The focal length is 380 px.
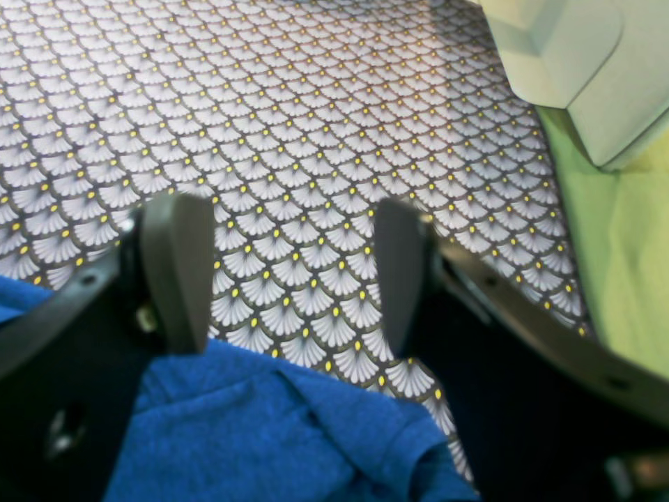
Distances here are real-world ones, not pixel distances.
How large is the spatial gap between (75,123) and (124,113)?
0.044 meters

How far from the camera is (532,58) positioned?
1.806ft

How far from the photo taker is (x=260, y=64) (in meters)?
0.430

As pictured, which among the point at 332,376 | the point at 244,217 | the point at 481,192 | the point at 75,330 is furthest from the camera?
the point at 481,192

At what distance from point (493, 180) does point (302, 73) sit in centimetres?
23.8

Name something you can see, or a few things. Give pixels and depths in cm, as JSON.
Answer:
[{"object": "light grey-green box", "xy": [598, 63], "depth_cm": 45.8}]

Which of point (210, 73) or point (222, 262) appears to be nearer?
point (222, 262)

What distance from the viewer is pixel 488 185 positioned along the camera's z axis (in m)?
0.397

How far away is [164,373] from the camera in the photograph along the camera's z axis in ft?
0.751

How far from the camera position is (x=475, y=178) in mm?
400

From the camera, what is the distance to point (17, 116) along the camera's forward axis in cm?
31.2

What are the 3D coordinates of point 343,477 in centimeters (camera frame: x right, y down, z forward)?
(0.5, 13.1, 22.2)

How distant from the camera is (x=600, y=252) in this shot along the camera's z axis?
1.202 ft

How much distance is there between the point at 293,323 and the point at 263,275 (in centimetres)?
4.4

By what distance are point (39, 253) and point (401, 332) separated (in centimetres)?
27.5

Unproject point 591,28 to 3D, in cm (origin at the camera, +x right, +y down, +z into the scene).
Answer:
(29.8, -25.9, 47.6)

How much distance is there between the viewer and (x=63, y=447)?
2.37 inches

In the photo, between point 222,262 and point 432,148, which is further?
point 432,148
